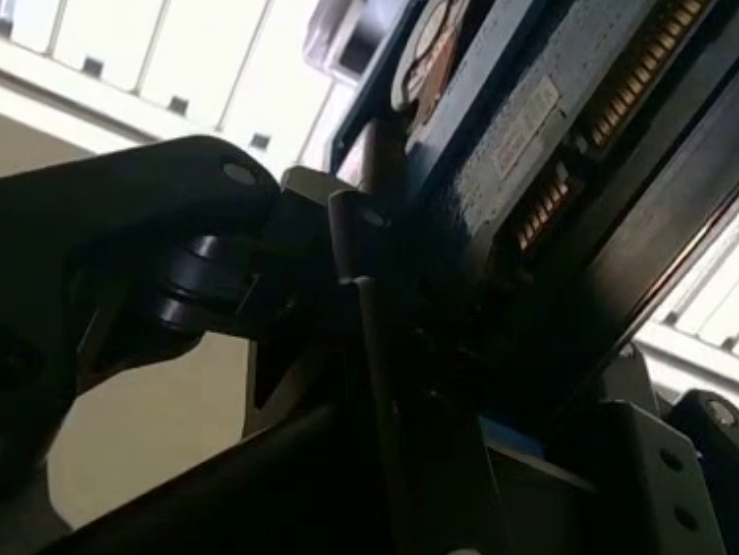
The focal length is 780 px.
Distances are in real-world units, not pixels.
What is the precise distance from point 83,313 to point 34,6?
0.30m

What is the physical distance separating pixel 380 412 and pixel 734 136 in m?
0.06

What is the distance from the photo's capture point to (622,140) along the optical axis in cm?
10.2

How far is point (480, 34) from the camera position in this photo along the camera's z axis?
5.37 inches

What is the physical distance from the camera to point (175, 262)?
0.338 ft

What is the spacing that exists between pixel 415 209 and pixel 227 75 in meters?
0.24

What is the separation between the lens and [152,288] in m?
0.10

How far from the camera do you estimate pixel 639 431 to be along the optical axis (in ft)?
0.32

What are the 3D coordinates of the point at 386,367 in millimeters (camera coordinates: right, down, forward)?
(2, 10, 88)

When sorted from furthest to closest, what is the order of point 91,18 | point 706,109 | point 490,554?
point 91,18 > point 706,109 > point 490,554

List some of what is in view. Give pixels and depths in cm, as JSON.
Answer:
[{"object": "disk", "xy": [578, 85], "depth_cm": 10.7}]

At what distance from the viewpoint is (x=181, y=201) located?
0.10m

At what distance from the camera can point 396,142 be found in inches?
6.39

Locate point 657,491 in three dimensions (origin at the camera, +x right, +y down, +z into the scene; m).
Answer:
(0.033, 0.025, 0.089)

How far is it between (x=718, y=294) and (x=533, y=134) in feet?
1.08

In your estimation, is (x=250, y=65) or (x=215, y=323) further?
(x=250, y=65)

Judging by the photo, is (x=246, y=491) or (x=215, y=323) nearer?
(x=246, y=491)

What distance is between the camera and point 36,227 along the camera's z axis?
3.37 inches
